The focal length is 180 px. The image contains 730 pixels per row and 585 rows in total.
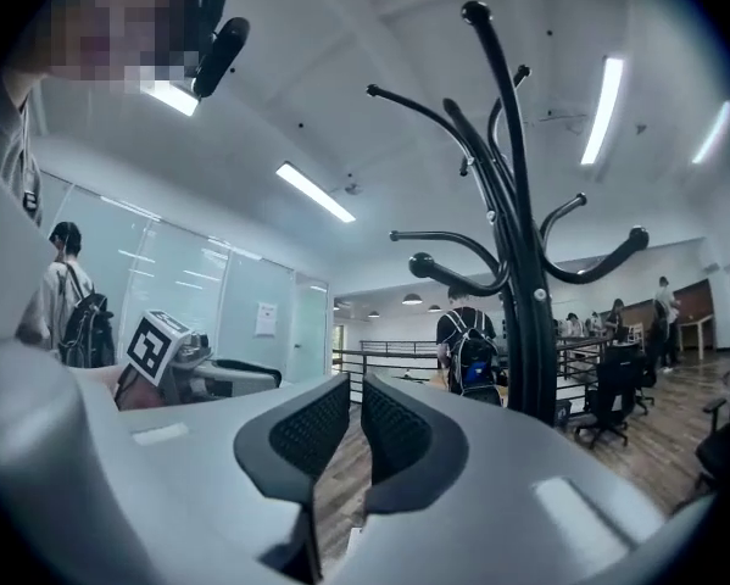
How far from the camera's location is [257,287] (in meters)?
2.347

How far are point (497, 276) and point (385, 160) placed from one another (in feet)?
9.091

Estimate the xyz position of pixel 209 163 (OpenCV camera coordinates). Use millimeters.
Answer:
(-2041, -1668, 1618)

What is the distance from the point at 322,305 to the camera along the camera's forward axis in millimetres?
3514

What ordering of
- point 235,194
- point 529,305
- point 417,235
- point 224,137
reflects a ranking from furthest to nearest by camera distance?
point 235,194
point 224,137
point 417,235
point 529,305

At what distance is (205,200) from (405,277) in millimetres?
3111

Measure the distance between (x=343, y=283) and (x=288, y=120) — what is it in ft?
9.310

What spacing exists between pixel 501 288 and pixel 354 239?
377.5 centimetres

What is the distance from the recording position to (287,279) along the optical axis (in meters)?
2.791

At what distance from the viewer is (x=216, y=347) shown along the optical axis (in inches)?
70.28

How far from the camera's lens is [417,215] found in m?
3.047

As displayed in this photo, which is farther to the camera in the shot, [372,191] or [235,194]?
[372,191]

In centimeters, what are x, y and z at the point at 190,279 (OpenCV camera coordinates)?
(-197.1, -12.3, 159.3)

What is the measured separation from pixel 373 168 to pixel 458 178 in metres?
1.359

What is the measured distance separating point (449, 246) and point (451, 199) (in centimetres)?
87.6

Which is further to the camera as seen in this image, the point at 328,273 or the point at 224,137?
the point at 328,273

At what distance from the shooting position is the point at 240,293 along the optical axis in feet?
6.970

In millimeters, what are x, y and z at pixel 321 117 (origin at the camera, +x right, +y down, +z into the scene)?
(-501, -2035, 1588)

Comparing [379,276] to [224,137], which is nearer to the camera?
[224,137]

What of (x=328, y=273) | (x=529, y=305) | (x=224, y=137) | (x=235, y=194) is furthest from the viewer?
(x=328, y=273)

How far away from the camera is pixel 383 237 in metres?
3.535

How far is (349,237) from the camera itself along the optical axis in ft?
12.426

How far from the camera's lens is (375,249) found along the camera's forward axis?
11.846ft
